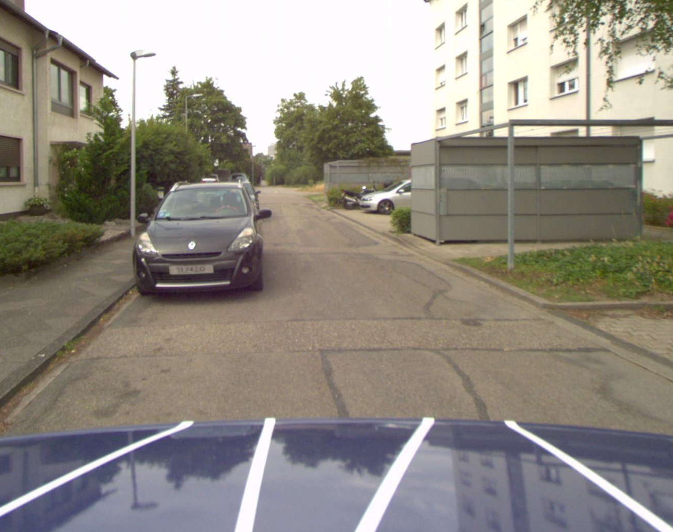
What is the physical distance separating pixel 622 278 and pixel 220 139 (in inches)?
1601

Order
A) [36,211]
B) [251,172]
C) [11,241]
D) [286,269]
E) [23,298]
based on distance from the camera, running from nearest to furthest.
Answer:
[23,298], [11,241], [286,269], [36,211], [251,172]

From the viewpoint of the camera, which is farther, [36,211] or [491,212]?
[36,211]

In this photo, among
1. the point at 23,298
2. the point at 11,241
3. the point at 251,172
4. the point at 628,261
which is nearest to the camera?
the point at 23,298

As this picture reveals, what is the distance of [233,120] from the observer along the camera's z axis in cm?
4325

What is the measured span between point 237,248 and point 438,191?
5668 millimetres

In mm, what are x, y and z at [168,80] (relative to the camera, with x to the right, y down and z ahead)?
(-17055, -18760, 43774)

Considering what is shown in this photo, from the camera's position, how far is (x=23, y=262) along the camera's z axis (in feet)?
20.1

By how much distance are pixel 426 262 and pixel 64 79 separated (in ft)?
46.4

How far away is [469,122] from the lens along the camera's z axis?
27.4 metres

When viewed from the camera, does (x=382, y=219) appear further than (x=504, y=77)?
No

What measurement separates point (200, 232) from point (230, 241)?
0.40 meters

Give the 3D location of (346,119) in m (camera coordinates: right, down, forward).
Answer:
(0.64, -9.22, 28.84)

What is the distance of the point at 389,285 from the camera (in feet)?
24.7

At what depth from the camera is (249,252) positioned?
570cm

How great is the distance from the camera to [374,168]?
1019 inches

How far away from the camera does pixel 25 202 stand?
13.1m

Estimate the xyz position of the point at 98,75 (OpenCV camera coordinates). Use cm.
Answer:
(-1052, -834, 1851)

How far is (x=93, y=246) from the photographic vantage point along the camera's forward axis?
28.0 ft

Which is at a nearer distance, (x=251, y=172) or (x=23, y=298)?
(x=23, y=298)

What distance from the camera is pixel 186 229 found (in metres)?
6.12

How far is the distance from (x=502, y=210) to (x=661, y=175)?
7.93m

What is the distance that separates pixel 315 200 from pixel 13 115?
18.2 m
